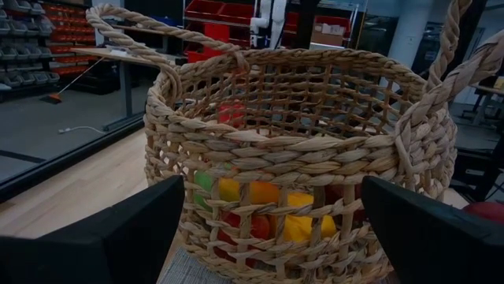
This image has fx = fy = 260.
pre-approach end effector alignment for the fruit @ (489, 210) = 31 centimeters right, 15 centimeters down.
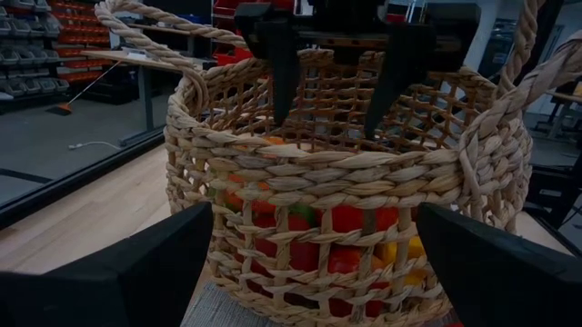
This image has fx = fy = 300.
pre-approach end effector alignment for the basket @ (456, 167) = 7 centimeters right, 0 centimeters up.
